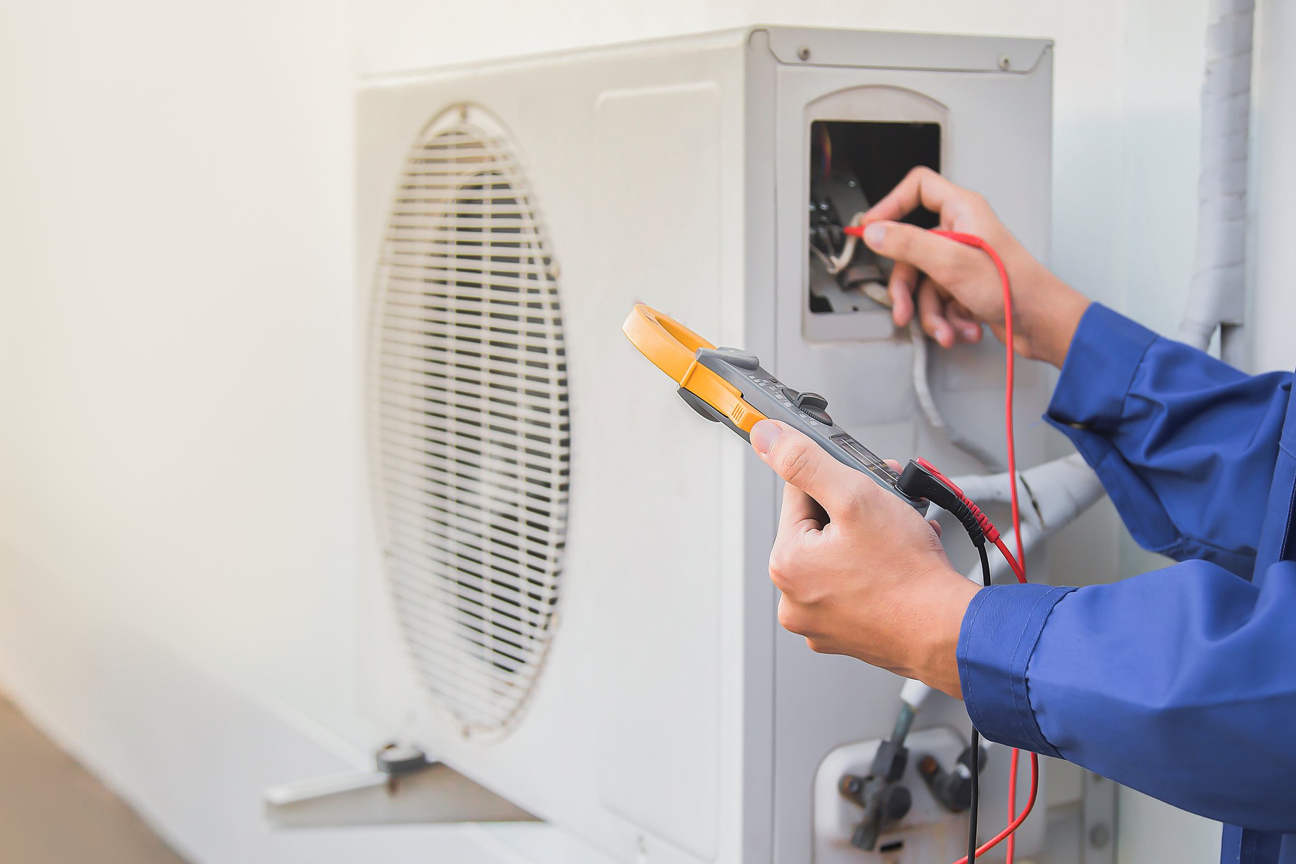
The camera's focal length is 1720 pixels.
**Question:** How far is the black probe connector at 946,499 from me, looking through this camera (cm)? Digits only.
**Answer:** 92.9

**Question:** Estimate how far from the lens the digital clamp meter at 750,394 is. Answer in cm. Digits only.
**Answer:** 96.5

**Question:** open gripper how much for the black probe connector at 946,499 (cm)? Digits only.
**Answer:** 1.4

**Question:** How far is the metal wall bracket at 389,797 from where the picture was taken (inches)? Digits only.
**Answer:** 58.9

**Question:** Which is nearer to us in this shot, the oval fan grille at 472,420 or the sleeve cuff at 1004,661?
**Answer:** sleeve cuff

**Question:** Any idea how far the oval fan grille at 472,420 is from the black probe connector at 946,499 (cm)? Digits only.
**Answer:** 52.5

